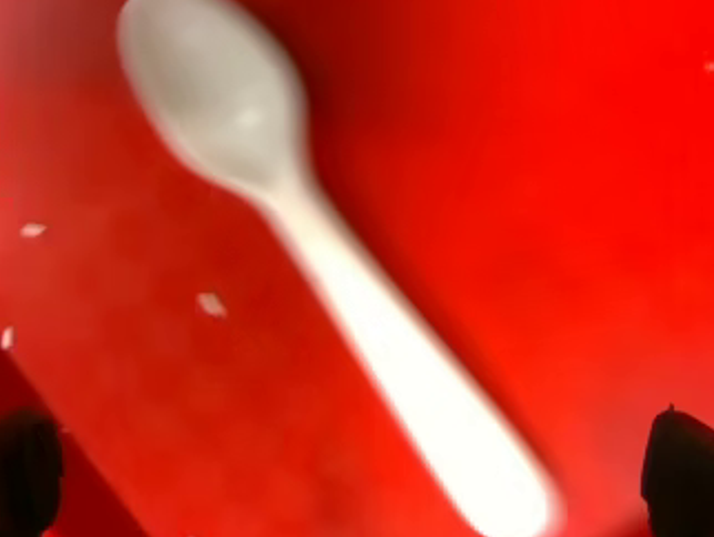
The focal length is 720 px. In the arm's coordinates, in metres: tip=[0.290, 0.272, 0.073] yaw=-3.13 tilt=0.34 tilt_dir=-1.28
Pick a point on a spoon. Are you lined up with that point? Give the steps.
Spoon: at (309, 265)
Spot straight below the gripper: (381, 296)
Gap right in the image ≈ -0.018 m
Gap up in the image ≈ 0.008 m
Image right, in the arm's axes = (cos(yaw), sin(yaw)) = (cos(-3.13), sin(-3.13)) = (-1.000, -0.012)
Image up, in the arm's axes = (-sin(yaw), cos(yaw)) = (0.012, -1.000)
Move = gap right · image right + gap up · image up = -0.018 · (-1.000, -0.012) + 0.008 · (0.012, -1.000) = (0.018, -0.008) m
Goal = tip + move = (0.290, 0.272) + (0.018, -0.008) = (0.308, 0.264) m
Distance to move = √(0.018² + (-0.008)²) = 0.01970 m
Lined up (within 0.02 m)? 0.01970 < 0.02, so yes
